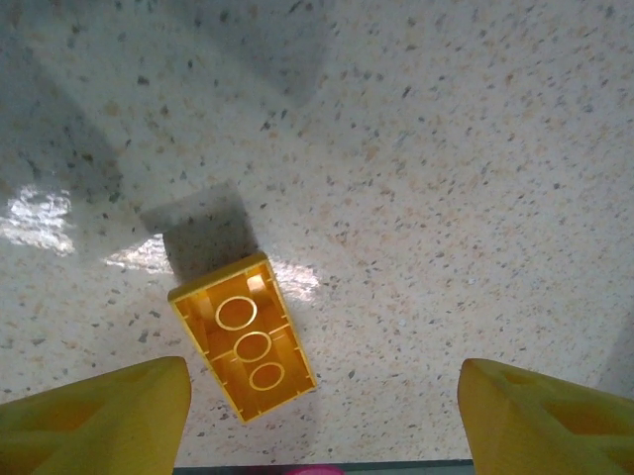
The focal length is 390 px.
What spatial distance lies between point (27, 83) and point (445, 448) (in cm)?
29.4

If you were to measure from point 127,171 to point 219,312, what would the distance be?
5.1cm

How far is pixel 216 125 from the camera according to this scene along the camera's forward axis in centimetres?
11.8

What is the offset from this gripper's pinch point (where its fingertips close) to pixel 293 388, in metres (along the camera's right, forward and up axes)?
(-0.010, 0.055, -0.024)

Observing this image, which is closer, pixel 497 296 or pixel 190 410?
pixel 190 410

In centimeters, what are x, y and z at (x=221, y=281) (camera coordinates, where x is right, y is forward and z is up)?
(-2.8, 11.4, -1.3)

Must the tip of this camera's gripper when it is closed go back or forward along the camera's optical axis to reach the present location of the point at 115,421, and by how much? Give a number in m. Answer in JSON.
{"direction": "back", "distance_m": 0.031}

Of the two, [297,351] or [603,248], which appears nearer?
[297,351]

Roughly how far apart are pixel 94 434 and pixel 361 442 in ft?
0.63

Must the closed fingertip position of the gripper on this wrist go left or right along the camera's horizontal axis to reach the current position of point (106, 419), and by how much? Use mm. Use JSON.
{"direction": "left", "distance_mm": 36}

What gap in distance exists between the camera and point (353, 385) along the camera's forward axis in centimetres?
19.5

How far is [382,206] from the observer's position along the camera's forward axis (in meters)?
0.15

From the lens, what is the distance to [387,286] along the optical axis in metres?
0.17

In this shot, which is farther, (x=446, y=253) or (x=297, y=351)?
(x=446, y=253)

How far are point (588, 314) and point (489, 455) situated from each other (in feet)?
0.76

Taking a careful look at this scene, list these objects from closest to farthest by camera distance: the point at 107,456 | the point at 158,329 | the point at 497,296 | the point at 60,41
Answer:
the point at 107,456 < the point at 60,41 < the point at 158,329 < the point at 497,296

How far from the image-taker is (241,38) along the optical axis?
110 millimetres

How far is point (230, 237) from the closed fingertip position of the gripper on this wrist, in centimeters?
6.3

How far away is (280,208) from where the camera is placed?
0.453 feet

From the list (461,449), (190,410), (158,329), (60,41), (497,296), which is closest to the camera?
(60,41)

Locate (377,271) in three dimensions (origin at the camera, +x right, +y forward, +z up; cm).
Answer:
(2.7, 16.9, -1.5)

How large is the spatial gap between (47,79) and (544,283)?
24.4cm

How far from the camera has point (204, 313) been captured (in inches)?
5.09

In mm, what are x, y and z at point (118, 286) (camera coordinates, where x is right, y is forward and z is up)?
(-66, 128, -17)

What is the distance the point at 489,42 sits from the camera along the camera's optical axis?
0.463ft

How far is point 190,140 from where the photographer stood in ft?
0.38

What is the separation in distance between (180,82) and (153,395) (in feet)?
0.27
